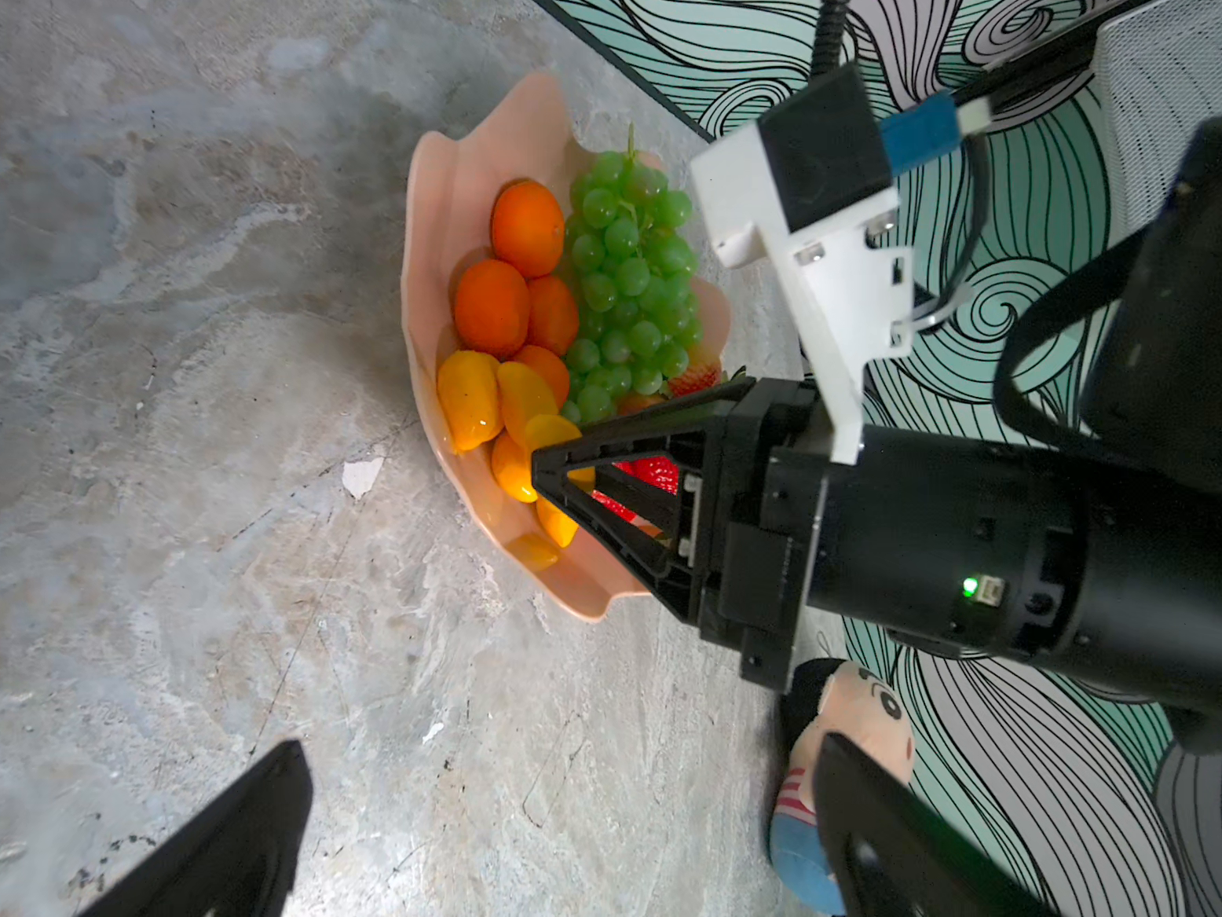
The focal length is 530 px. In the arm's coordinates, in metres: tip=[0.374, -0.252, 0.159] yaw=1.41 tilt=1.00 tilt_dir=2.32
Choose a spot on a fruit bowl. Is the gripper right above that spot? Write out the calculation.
Fruit bowl: at (521, 145)
Spot straight below the gripper: (281, 685)
Gap right in the picture ~ 0.063 m
Gap up in the picture ~ 0.232 m
Picture right, in the arm's axes = (cos(yaw), sin(yaw)) = (cos(1.41), sin(1.41)) = (0.160, 0.987)
Picture up, in the arm's axes = (-sin(yaw), cos(yaw)) = (-0.987, 0.160)
Move = gap right * picture right + gap up * picture up = 0.063 * (0.160, 0.987) + 0.232 * (-0.987, 0.160) = (-0.219, 0.099) m
Target = tip + move = (0.374, -0.252) + (-0.219, 0.099) = (0.155, -0.153) m
Length of the move = sqrt((-0.219)**2 + 0.099**2) = 0.240 m
Lined up (within 0.02 m)? 0.240 >= 0.02, so no
